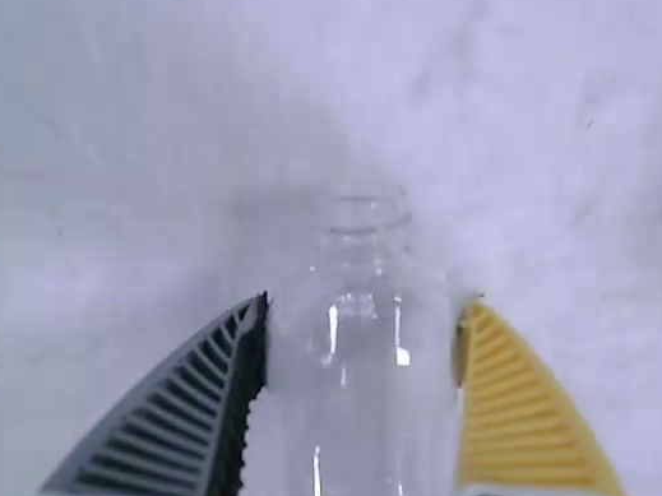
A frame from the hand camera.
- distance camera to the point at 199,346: 0.110 m
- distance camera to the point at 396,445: 0.139 m
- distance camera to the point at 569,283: 0.139 m
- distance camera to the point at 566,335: 0.143 m
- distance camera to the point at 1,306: 0.139 m
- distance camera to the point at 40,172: 0.131 m
